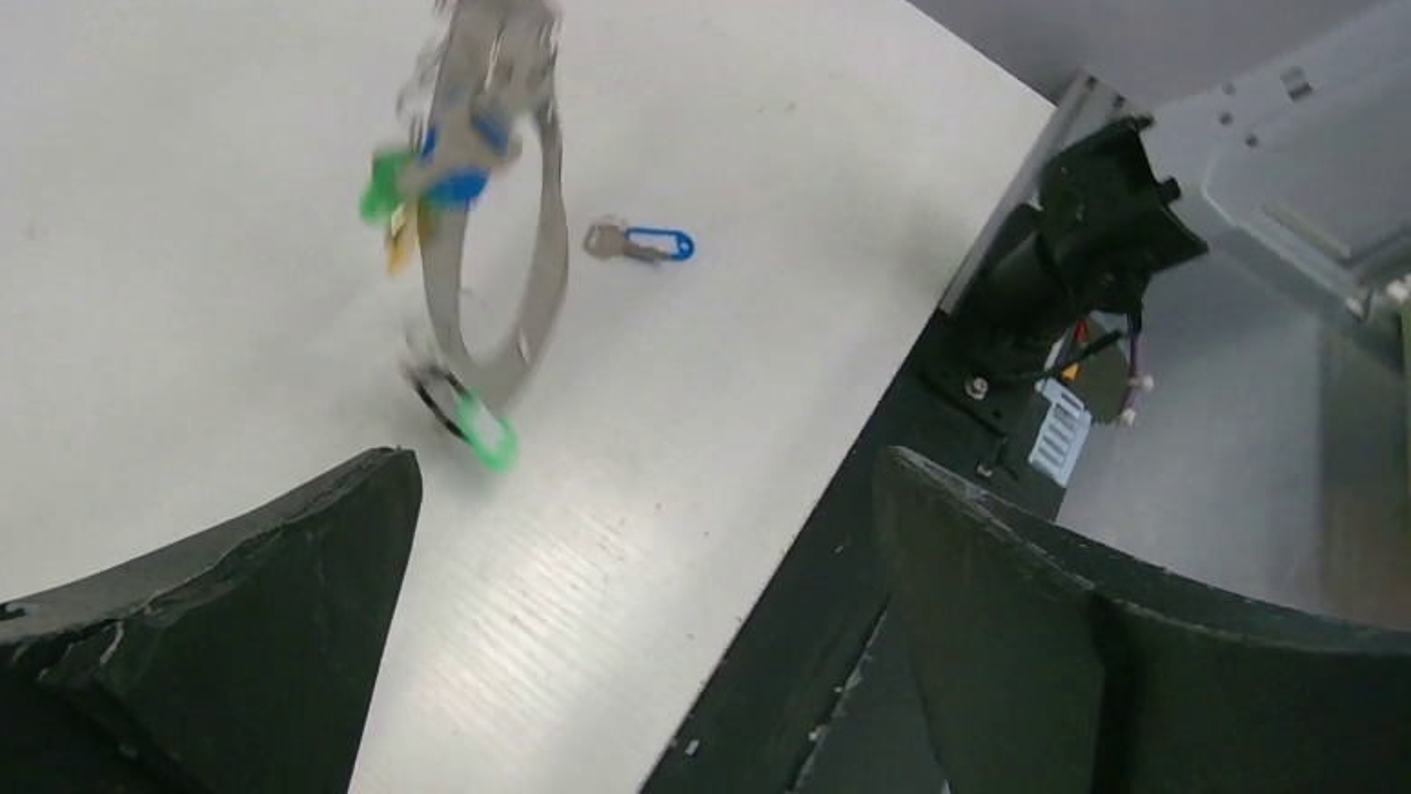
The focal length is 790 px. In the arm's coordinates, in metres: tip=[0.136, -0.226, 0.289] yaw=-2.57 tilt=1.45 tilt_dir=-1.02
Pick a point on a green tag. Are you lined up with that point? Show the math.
Green tag: pixel (492, 437)
Going straight down, the gripper lands at: (525, 696)
Error right in the picture: about -0.029 m
Error up in the picture: about 0.122 m
Picture right, in the arm's axes = (cos(yaw), sin(yaw)) = (cos(-2.57), sin(-2.57)) = (-0.841, -0.541)
Picture up, in the arm's axes = (-sin(yaw), cos(yaw)) = (0.541, -0.841)
Move = error right * picture right + error up * picture up = -0.029 * (-0.841, -0.541) + 0.122 * (0.541, -0.841) = (0.090, -0.087) m
Goal = tip + move = (0.136, -0.226) + (0.090, -0.087) = (0.226, -0.313) m
Distance to move = sqrt(0.090^2 + (-0.087)^2) = 0.125 m
Lined up (within 0.02 m)? 0.125 >= 0.02, so no
